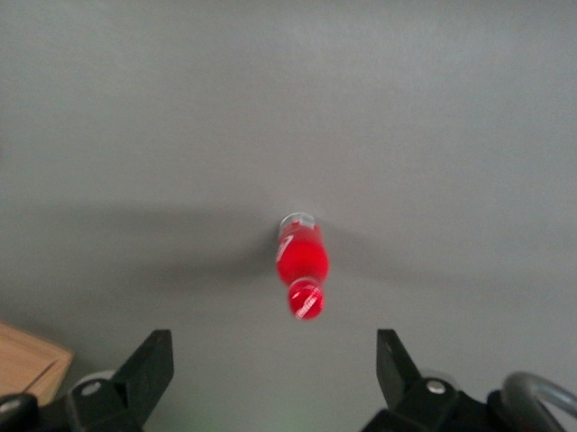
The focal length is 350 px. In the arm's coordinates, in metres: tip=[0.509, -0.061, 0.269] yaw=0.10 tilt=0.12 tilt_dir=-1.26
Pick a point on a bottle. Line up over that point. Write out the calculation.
Bottle: at (301, 256)
Where the gripper would land: (279, 205)
Error right in the picture ≈ 0.020 m
Error up in the picture ≈ -0.017 m
Picture right, in the arm's axes = (cos(yaw), sin(yaw)) = (cos(0.10), sin(0.10)) = (0.995, 0.100)
Picture up, in the arm's axes = (-sin(yaw), cos(yaw)) = (-0.100, 0.995)
Move = error right × picture right + error up × picture up = 0.020 × (0.995, 0.100) + (-0.017) × (-0.100, 0.995) = (0.022, -0.015) m
Target = tip + move = (0.509, -0.061) + (0.022, -0.015) = (0.531, -0.076) m
Distance to move = √(0.022² + (-0.015)²) = 0.027 m
Lined up before moving (within 0.02 m)? 0.027 ≥ 0.02, so no
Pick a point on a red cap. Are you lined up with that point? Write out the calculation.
Red cap: at (305, 292)
Where the gripper would land: (279, 205)
Error right in the picture ≈ 0.020 m
Error up in the picture ≈ -0.026 m
Picture right, in the arm's axes = (cos(yaw), sin(yaw)) = (cos(0.10), sin(0.10)) = (0.995, 0.100)
Picture up, in the arm's axes = (-sin(yaw), cos(yaw)) = (-0.100, 0.995)
Move = error right × picture right + error up × picture up = 0.020 × (0.995, 0.100) + (-0.026) × (-0.100, 0.995) = (0.022, -0.024) m
Target = tip + move = (0.509, -0.061) + (0.022, -0.024) = (0.531, -0.085) m
Distance to move = √(0.022² + (-0.024)²) = 0.033 m
Lined up (within 0.02 m)? 0.033 ≥ 0.02, so no
